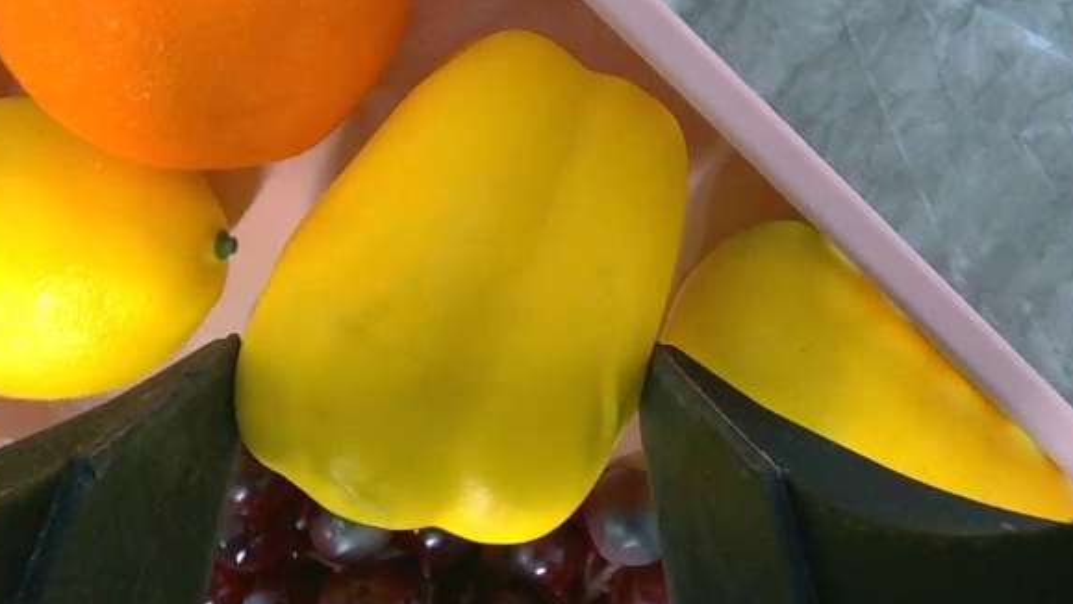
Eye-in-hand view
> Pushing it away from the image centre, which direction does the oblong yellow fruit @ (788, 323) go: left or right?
Right.
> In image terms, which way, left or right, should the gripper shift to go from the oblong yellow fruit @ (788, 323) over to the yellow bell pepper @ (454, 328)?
Left.
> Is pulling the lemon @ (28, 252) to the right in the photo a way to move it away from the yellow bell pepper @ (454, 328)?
No.
